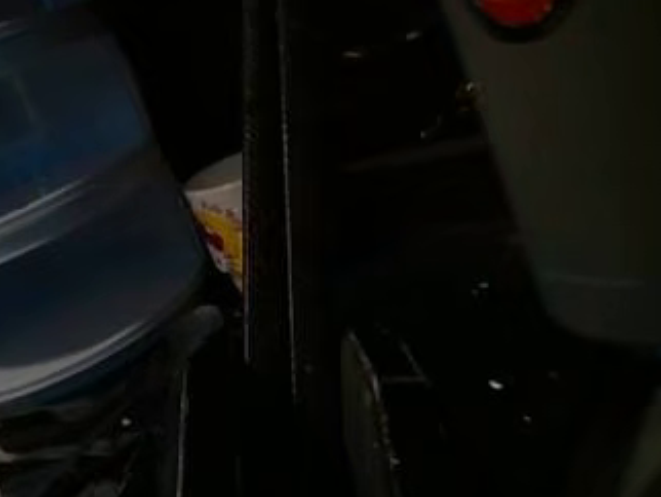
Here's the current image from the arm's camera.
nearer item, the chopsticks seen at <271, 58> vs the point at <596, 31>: The chopsticks seen at <271, 58>
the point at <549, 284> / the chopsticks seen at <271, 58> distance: 29.4 cm
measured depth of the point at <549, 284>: 39.3 cm
